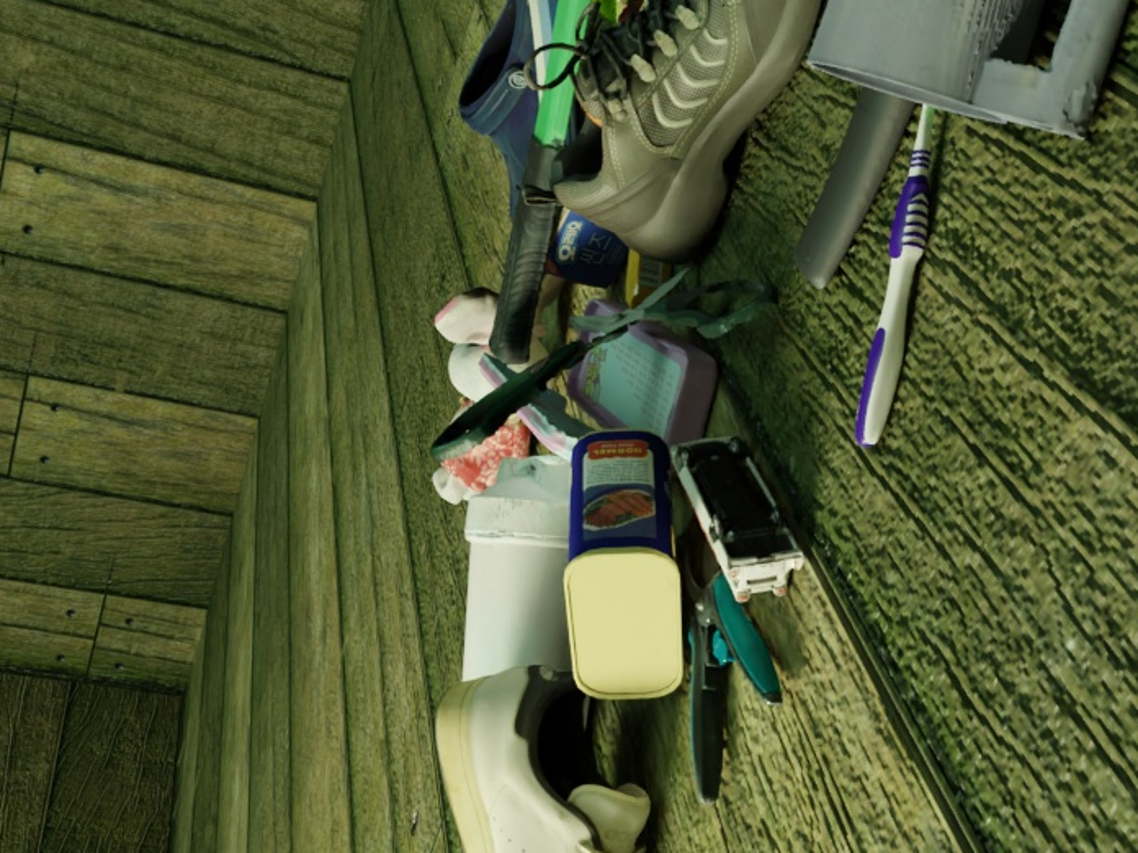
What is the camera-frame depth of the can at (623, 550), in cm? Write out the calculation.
Opposite edges: (613, 431), (628, 700)
Real span across the view ≈ 14.2 cm
Span in the image = sqrt((628 - 613)^2 + (700 - 431)^2) = 269 px
Focal length ≈ 1500 px
Distance = focal length * real span / span in the image = 1500 * 14.2 / 269 = 79.2 cm
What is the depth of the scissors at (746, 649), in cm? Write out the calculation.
Opposite edges: (699, 534), (707, 803)
Real span across the view ≈ 13.3 cm
Span in the image = sqrt((707 - 699)^2 + (803 - 534)^2) = 269 px
Distance = focal length * real span / span in the image = 1500 * 13.3 / 269 = 74.2 cm
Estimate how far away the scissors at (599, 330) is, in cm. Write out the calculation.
Opposite edges: (430, 451), (773, 292)
Real span across the view ≈ 21.0 cm
Span in the image = sqrt((773 - 430)^2 + (451 - 292)^2) = 378 px
Distance = focal length * real span / span in the image = 1500 * 21.0 / 378 = 83.3 cm
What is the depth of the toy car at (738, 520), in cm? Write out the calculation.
Opposite edges: (702, 439), (779, 595)
Real span across the view ≈ 8.6 cm
Span in the image = sqrt((779 - 702)^2 + (595 - 439)^2) = 174 px
Distance = focal length * real span / span in the image = 1500 * 8.6 / 174 = 74.1 cm
